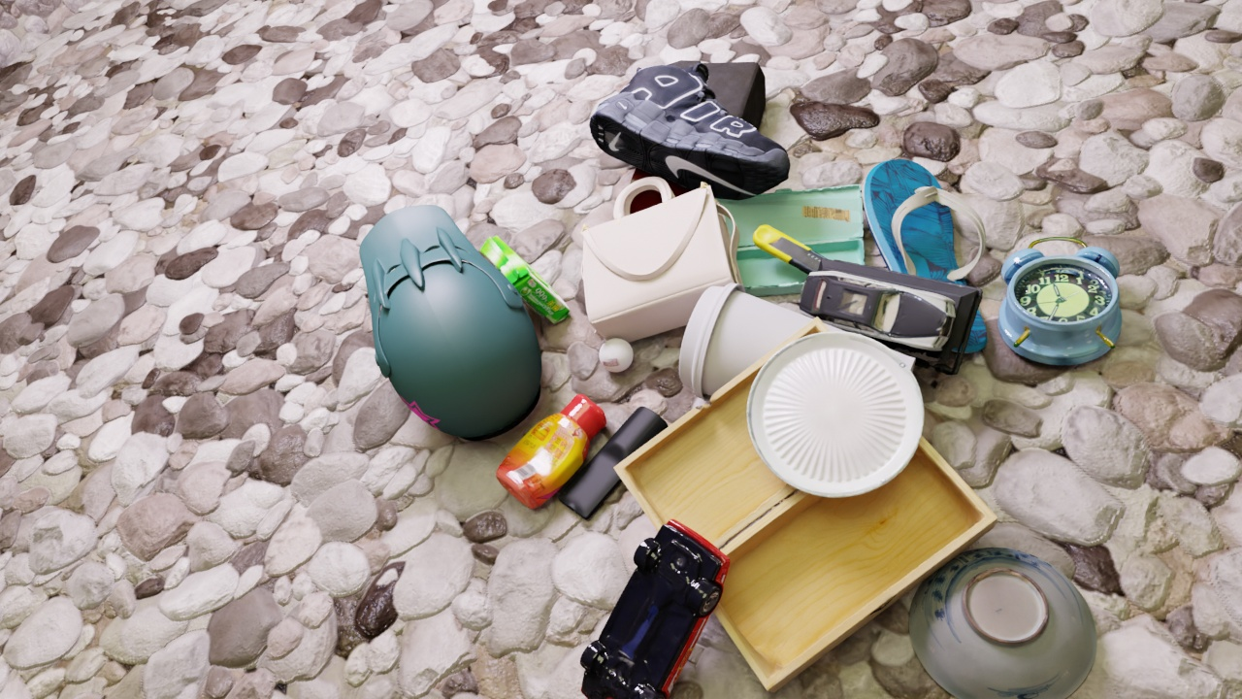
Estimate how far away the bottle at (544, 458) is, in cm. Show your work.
Opposite edges: (596, 403), (512, 495)
Real span across the line of sight ≈ 13.8 cm
Apparent span = √((596 − 512)² + (495 − 403)²) = 125 px
Focal length ≈ 890 px
Distance = focal length × real span ÷ apparent span = 890 × 13.8 ÷ 125 = 98.3 cm
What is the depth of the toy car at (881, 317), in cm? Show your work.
Opposite edges: (804, 284), (970, 333)
Real span across the line of sight ≈ 18.1 cm
Apparent span = √((970 − 804)² + (333 − 284)²) = 173 px
Distance = focal length × real span ÷ apparent span = 890 × 18.1 ÷ 173 = 93.1 cm
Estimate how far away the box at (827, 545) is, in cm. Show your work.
Opposite edges: (716, 620), (939, 453)
Real span across the line of sight ≈ 25.8 cm
Apparent span = √((939 − 716)² + (620 − 453)²) = 279 px
Distance = focal length × real span ÷ apparent span = 890 × 25.8 ÷ 279 = 82.3 cm
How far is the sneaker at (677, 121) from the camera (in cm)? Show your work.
Opposite edges: (605, 100), (788, 177)
Real span across the line of sight ≈ 24.5 cm
Apparent span = √((788 − 605)² + (177 − 100)²) = 199 px
Distance = focal length × real span ÷ apparent span = 890 × 24.5 ÷ 199 = 109.6 cm
